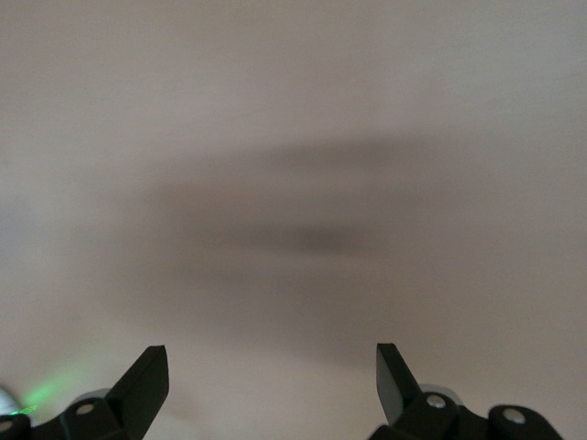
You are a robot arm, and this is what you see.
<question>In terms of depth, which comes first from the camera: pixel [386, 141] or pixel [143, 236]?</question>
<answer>Pixel [386, 141].</answer>
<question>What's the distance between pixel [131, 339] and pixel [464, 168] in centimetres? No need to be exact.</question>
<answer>59 centimeters.</answer>
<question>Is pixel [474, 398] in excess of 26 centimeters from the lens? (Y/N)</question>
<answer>Y.</answer>
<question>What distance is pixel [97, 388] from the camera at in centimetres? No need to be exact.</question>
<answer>72 centimeters.</answer>
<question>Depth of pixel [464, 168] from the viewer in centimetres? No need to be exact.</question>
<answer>33 centimeters.</answer>
